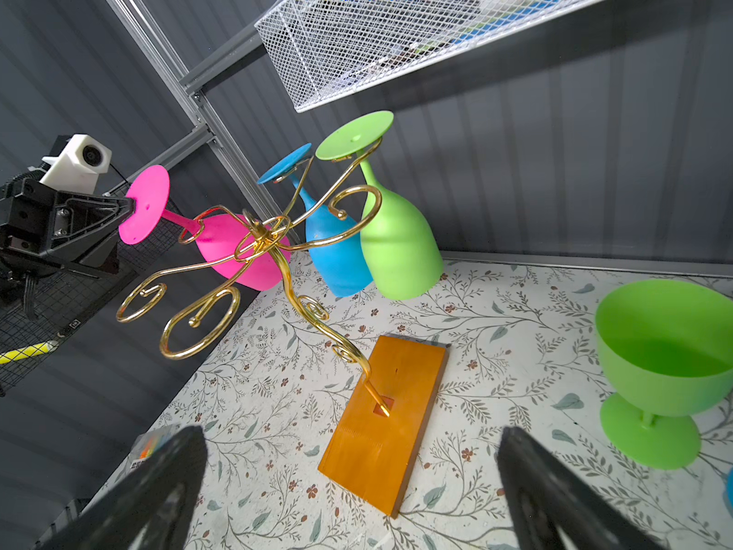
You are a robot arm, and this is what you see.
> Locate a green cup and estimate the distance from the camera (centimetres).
(x=671, y=352), 28.1cm
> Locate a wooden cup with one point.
not found
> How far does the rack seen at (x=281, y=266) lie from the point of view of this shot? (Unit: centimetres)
28.5
